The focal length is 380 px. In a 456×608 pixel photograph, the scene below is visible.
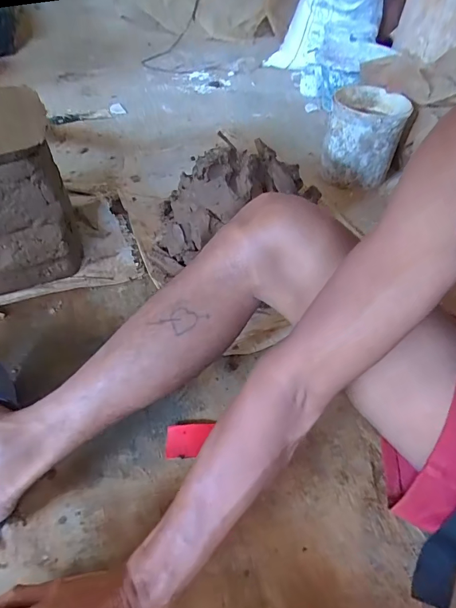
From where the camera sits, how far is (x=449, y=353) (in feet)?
1.315

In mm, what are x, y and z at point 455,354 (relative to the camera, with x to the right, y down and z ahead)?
(237, 52, 400)

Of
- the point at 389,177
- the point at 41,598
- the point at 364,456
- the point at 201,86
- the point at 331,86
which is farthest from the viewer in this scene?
the point at 201,86

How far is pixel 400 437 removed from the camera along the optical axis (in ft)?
1.320

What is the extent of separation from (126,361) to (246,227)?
193 millimetres

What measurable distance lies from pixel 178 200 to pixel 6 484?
1.630 feet

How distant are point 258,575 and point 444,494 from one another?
0.223 m

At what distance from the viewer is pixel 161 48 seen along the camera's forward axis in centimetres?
175.1

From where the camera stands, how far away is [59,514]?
0.462 metres

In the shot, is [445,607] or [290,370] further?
[445,607]

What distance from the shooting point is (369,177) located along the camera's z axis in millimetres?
906

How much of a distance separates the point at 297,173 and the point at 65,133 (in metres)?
0.787

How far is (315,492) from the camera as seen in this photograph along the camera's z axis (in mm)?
489

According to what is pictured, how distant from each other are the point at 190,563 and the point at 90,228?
65.8 centimetres

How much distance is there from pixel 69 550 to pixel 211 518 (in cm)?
21.0

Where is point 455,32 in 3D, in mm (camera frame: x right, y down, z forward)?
(702, -836, 1178)

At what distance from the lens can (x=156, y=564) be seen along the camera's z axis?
13.73 inches

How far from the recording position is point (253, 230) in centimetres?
40.5

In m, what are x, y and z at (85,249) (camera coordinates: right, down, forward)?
(-0.279, -0.107, 0.750)

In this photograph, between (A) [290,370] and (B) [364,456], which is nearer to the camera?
(A) [290,370]

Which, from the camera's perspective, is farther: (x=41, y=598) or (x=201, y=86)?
(x=201, y=86)

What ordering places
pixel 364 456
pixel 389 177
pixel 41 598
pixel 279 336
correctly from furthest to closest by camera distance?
pixel 389 177, pixel 279 336, pixel 364 456, pixel 41 598

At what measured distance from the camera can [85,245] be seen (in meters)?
0.754
